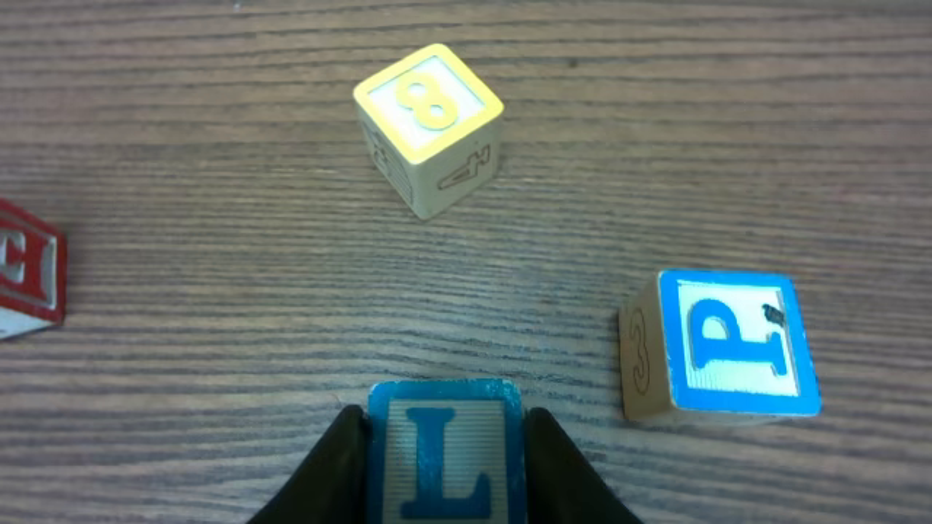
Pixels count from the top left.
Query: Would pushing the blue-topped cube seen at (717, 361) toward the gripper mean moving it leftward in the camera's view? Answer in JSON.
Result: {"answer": "yes"}
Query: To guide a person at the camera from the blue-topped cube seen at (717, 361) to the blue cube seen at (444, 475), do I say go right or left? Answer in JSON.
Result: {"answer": "left"}
